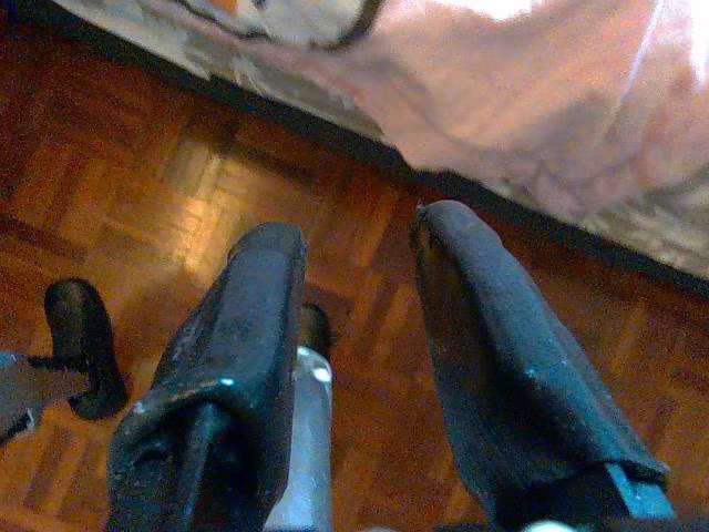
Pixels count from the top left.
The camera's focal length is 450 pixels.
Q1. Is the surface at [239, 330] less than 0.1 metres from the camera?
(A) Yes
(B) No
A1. A

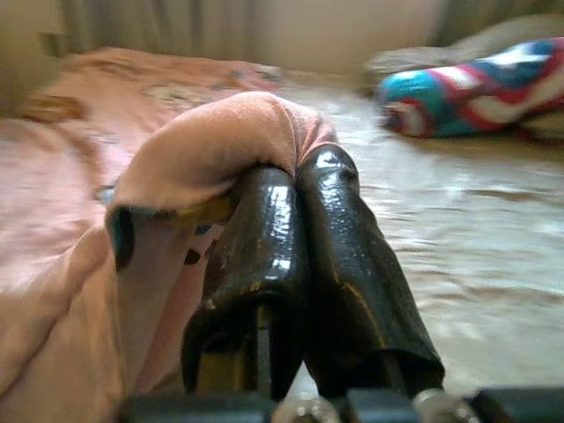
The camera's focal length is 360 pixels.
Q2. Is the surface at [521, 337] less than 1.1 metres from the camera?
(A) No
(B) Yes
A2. B

